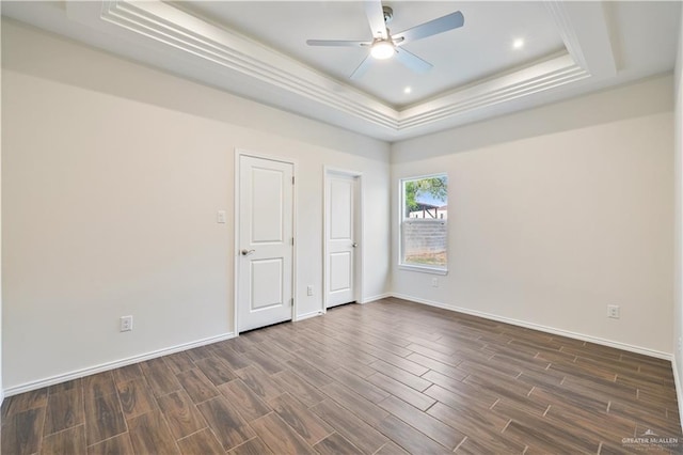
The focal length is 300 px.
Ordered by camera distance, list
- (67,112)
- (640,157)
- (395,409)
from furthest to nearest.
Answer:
1. (640,157)
2. (67,112)
3. (395,409)

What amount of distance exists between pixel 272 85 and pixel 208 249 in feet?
6.02

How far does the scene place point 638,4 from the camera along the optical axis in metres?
2.01

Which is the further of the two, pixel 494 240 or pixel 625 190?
pixel 494 240

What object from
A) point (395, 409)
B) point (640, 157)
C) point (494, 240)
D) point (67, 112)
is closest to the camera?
point (395, 409)

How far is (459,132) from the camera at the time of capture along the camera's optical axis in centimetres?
428

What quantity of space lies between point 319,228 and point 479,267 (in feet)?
7.39

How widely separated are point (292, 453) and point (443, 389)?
1213 millimetres

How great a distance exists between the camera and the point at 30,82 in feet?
7.43

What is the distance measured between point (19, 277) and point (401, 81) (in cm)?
400

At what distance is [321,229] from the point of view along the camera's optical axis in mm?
4215

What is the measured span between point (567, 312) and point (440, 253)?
1.68 metres

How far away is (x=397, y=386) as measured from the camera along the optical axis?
2312mm

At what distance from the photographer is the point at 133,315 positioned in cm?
269

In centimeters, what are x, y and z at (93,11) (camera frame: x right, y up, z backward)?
(-173, 151, -209)

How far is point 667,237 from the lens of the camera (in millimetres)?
2789

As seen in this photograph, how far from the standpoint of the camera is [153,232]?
2797 millimetres

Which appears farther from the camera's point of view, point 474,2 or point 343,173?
point 343,173

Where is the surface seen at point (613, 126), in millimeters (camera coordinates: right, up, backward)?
(2786, 1034, -3068)

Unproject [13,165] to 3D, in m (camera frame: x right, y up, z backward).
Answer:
(-2.40, 0.46, -2.19)

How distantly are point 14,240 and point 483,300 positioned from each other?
4766 millimetres

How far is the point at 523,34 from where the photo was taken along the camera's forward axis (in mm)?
2672

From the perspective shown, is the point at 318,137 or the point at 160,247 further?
the point at 318,137
